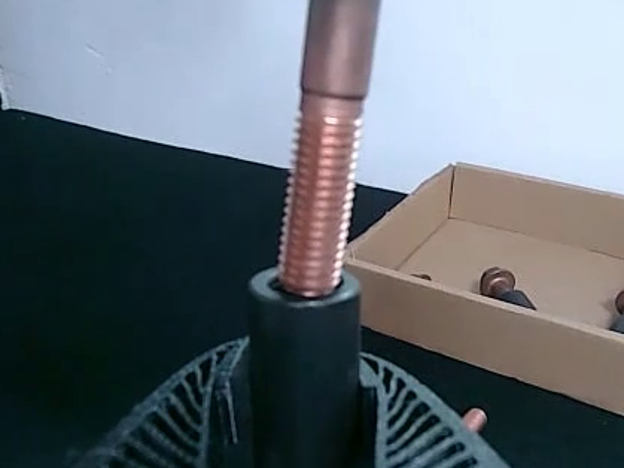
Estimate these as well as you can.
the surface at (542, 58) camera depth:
43.0 centimeters
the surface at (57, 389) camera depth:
33.7 centimeters
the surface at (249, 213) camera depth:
50.9 centimeters
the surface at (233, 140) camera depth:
58.1 centimeters
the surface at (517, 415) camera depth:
31.0 centimeters
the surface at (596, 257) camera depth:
41.2 centimeters
